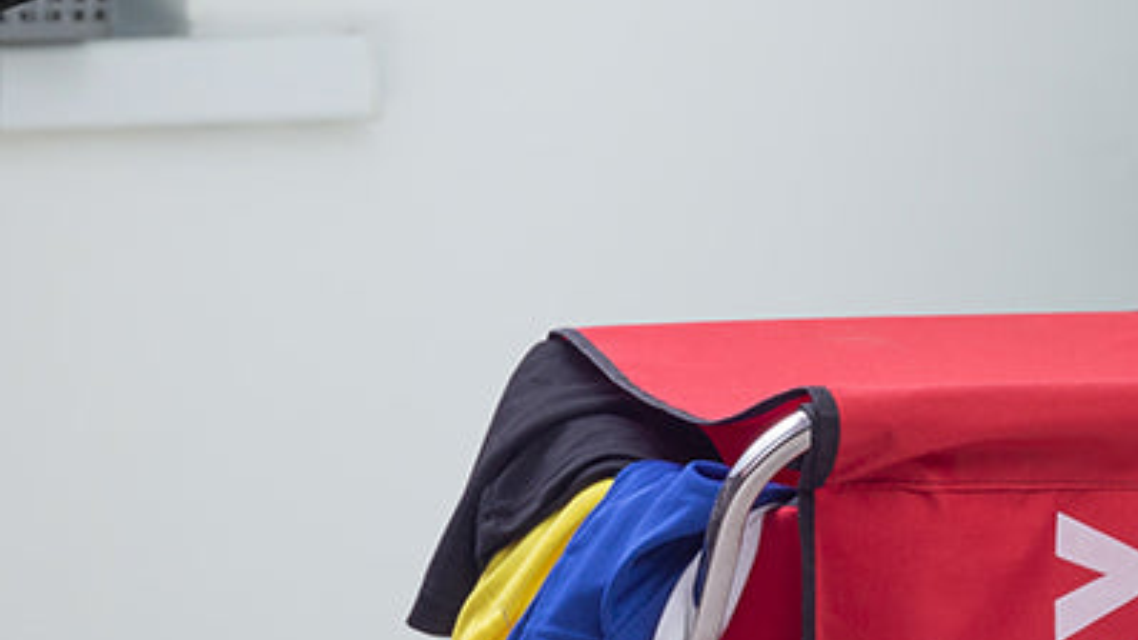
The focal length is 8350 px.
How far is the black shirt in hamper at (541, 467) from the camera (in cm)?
324.8
